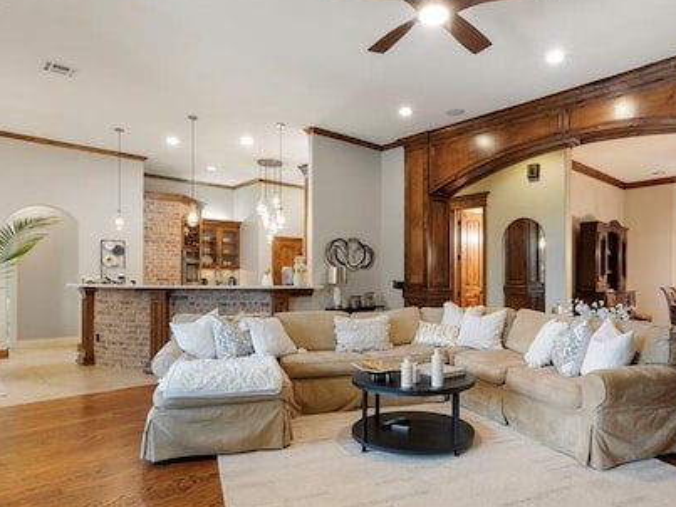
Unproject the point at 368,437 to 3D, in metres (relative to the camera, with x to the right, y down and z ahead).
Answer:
(0.23, 1.29, 3.26)

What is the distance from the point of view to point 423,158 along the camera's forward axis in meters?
6.85

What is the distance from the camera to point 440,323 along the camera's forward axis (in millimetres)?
5114

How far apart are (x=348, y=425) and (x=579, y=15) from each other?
3.68 m

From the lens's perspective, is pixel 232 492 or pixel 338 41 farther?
pixel 338 41

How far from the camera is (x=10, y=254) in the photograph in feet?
13.9

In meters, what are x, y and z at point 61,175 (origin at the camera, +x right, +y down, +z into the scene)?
(-4.25, -1.19, 8.17)

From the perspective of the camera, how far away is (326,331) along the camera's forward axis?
4831mm

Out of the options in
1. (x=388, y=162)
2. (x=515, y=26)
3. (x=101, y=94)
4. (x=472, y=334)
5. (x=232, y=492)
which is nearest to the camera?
(x=232, y=492)

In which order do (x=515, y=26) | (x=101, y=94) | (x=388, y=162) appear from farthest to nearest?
(x=388, y=162)
(x=101, y=94)
(x=515, y=26)

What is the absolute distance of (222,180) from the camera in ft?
35.2

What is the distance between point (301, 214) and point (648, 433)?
8868 millimetres

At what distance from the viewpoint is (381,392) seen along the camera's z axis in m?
3.03

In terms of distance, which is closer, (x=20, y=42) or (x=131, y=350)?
(x=20, y=42)

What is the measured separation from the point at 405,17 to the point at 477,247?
5.36 metres

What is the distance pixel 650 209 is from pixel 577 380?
7.87 m

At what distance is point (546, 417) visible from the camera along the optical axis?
10.3ft

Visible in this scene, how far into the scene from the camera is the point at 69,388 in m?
5.44

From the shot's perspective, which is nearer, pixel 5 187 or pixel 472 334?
pixel 472 334

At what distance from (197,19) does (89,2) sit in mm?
744

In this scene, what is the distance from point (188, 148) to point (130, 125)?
1.21m

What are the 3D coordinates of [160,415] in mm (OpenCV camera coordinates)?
(-1113, 1045, 3161)

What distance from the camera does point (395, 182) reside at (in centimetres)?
731
